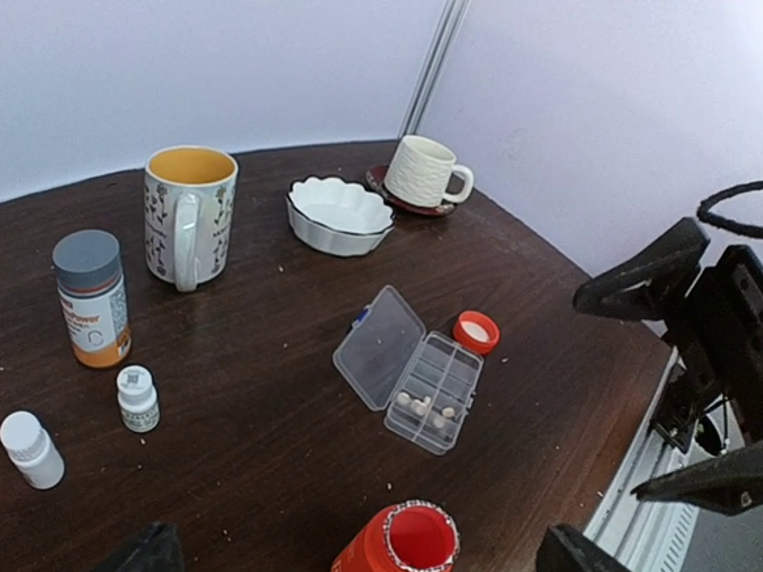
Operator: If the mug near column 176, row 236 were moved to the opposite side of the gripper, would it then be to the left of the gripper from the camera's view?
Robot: No.
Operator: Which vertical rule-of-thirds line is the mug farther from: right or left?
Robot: Right.
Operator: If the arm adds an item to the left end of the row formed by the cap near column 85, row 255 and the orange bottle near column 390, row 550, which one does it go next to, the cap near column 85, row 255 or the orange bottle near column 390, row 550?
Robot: The cap.
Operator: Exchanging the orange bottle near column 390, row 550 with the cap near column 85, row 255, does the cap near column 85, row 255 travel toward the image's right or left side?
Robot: Right.
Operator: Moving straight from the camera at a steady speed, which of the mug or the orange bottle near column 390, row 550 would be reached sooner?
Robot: The orange bottle.
